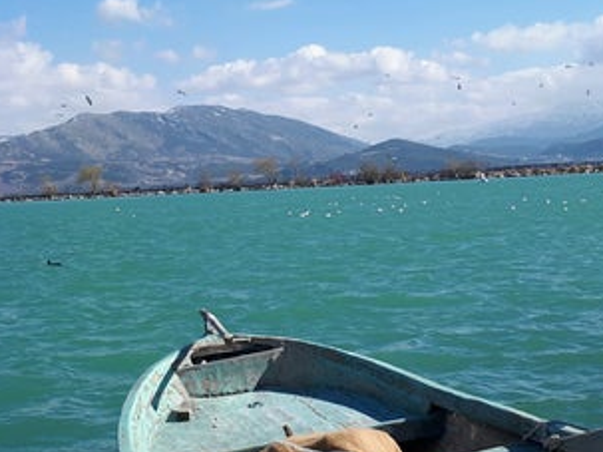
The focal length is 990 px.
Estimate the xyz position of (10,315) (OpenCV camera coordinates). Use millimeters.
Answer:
(-9493, 2925, 32159)

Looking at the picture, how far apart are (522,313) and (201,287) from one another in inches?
580

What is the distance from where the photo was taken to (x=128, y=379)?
68.4 feet

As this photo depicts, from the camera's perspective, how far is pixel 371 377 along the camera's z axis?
495 inches

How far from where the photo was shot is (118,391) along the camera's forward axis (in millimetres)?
19651

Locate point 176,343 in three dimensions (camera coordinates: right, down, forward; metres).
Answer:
(-3.21, 3.00, 25.24)

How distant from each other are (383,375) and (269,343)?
2.58 meters

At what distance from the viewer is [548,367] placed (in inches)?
783

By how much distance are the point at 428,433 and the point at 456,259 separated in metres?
33.8

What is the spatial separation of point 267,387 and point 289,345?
0.71m

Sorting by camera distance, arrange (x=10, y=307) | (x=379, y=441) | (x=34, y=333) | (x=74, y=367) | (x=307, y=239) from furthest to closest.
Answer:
(x=307, y=239) → (x=10, y=307) → (x=34, y=333) → (x=74, y=367) → (x=379, y=441)

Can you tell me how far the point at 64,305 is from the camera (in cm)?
3419

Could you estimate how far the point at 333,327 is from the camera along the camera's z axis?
87.7ft

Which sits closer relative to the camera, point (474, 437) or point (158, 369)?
point (474, 437)

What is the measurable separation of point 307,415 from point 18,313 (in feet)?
73.9

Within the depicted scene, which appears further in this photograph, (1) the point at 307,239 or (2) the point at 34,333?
(1) the point at 307,239

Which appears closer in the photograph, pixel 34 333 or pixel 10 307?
pixel 34 333

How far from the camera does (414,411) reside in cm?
1131

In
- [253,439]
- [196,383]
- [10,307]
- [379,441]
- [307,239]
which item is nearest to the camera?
[379,441]

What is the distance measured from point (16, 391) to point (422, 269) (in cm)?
2296

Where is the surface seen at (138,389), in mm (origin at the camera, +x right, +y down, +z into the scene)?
(-1989, 1987, 12024)

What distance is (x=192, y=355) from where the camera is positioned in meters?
14.0

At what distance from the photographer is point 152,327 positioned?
28248mm
